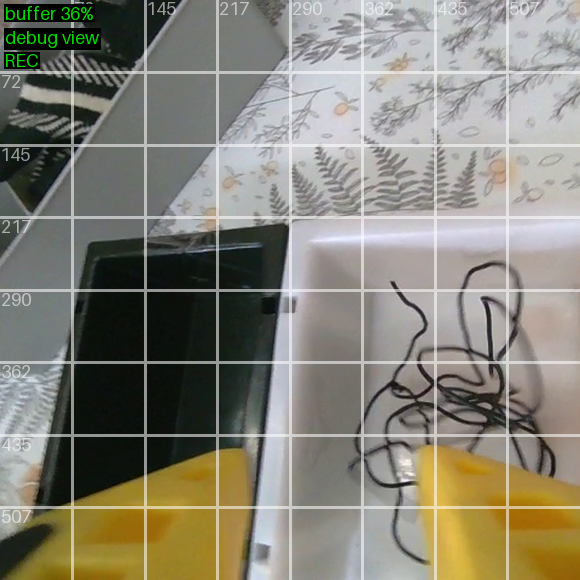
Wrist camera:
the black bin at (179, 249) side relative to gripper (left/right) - Left.
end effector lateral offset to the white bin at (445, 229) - Right by 0.041 m.
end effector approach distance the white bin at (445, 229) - 0.089 m.
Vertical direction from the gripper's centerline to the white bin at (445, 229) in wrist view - Up.
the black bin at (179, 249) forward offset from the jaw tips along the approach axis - 0.134 m.
